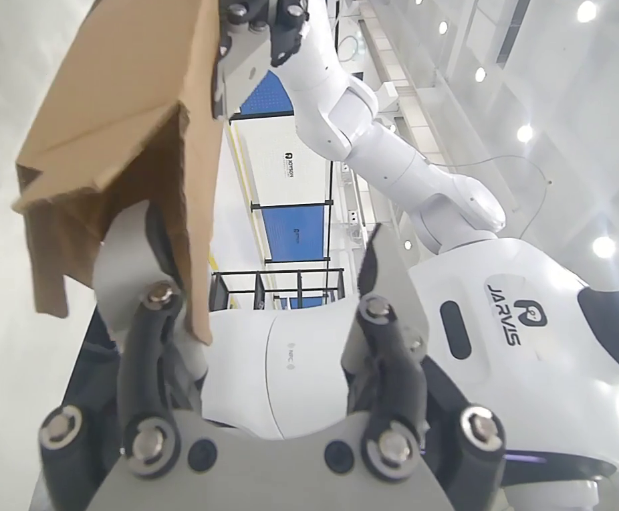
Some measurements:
The distance between the lens and the point at <341, 230> is 5.59 metres.
The real-world distance between the point at <232, 354> and the point at <613, 54> is approximately 4.46 metres.
The point at <613, 54> lies at roughly 2.98 metres from the camera.
